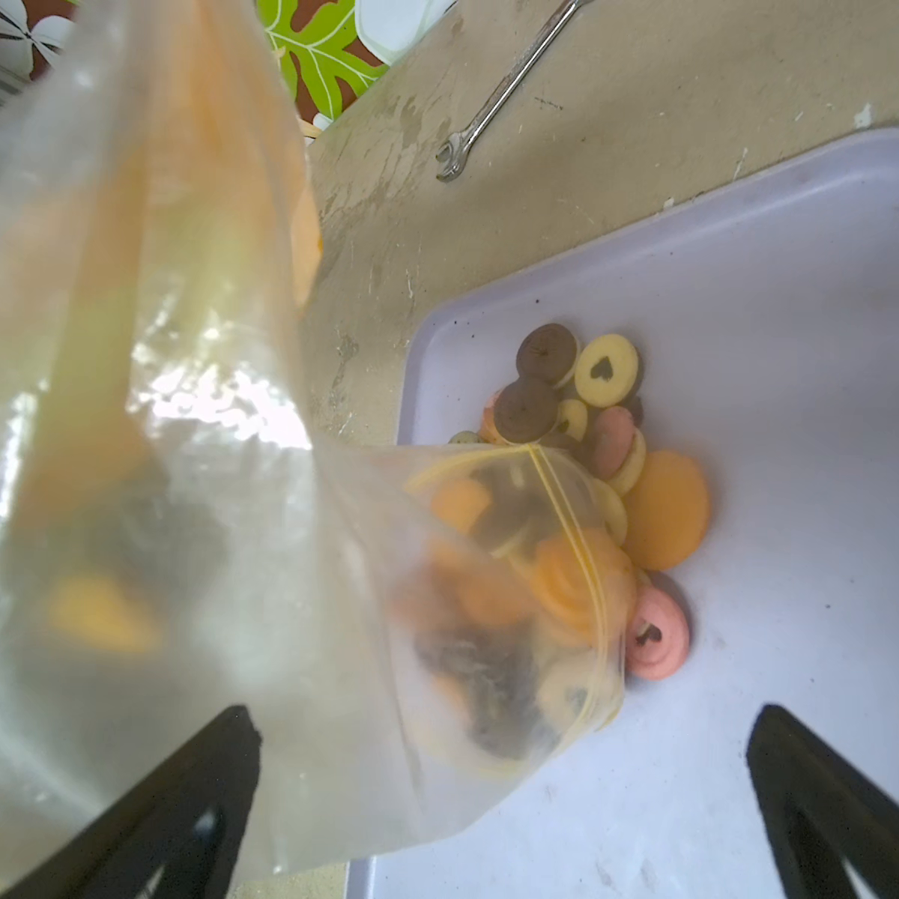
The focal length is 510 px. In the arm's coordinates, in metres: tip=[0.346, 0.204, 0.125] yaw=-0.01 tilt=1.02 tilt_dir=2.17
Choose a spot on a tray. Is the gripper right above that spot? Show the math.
Tray: at (835, 312)
Where the gripper would land: (723, 686)
Offset right in the picture ≈ 0.052 m
Offset up in the picture ≈ 0.113 m
Picture right, in the arm's axes = (cos(yaw), sin(yaw)) = (cos(-0.01), sin(-0.01)) = (1.000, -0.010)
Picture up, in the arm's axes = (-sin(yaw), cos(yaw)) = (0.010, 1.000)
Move = offset right × picture right + offset up × picture up = 0.052 × (1.000, -0.010) + 0.113 × (0.010, 1.000) = (0.053, 0.112) m
New position = tip + move = (0.346, 0.204) + (0.053, 0.112) = (0.399, 0.316) m
Length of the move = √(0.053² + 0.112²) = 0.124 m
Lined up (within 0.02 m)? 0.124 ≥ 0.02, so no
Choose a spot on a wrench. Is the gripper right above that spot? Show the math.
Wrench: at (508, 85)
Where the gripper would land: (723, 686)
Offset right in the picture ≈ -0.089 m
Offset up in the picture ≈ 0.321 m
Picture right, in the arm's axes = (cos(yaw), sin(yaw)) = (cos(-0.01), sin(-0.01)) = (1.000, -0.010)
Picture up, in the arm's axes = (-sin(yaw), cos(yaw)) = (0.010, 1.000)
Move = offset right × picture right + offset up × picture up = -0.089 × (1.000, -0.010) + 0.321 × (0.010, 1.000) = (-0.086, 0.322) m
New position = tip + move = (0.346, 0.204) + (-0.086, 0.322) = (0.260, 0.526) m
Length of the move = √((-0.086)² + 0.322²) = 0.333 m
Lined up (within 0.02 m)? 0.333 ≥ 0.02, so no
